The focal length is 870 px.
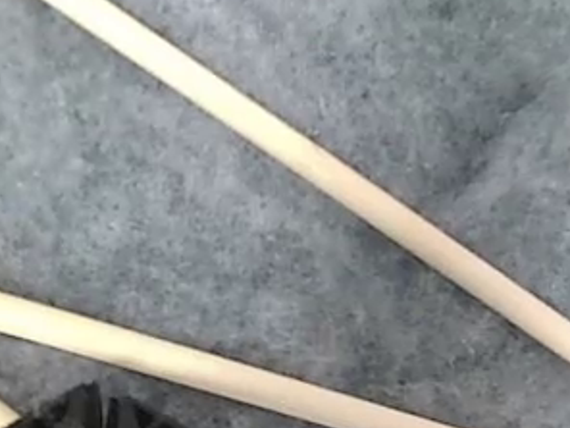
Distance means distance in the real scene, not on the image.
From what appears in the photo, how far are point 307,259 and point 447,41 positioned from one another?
1.81 inches

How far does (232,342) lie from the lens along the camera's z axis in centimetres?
13.9

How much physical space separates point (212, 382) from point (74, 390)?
0.02 meters

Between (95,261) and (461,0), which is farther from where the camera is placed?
(461,0)

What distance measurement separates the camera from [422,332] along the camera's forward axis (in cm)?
14.9

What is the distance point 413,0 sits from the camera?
0.16 m

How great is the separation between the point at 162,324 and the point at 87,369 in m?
0.01

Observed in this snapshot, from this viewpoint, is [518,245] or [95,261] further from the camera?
[518,245]

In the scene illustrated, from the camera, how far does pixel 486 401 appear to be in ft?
0.49

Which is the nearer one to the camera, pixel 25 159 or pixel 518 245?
pixel 25 159

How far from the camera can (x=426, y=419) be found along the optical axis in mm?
147

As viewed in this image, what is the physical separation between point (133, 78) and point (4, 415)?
0.187ft

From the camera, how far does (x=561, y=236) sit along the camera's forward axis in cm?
15.9

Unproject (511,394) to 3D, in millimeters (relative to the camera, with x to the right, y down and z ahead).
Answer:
(38, 31, 152)

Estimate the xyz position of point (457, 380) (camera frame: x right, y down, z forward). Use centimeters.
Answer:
(2.9, 2.8, 14.9)

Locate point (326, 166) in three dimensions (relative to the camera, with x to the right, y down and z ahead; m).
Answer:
(0.007, -0.008, 0.145)

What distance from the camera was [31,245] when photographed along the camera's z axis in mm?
132

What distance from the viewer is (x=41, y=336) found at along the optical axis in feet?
0.42

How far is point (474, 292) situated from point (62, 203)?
0.07 meters

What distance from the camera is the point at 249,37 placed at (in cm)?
14.7

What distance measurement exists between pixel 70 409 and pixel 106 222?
3.3 cm
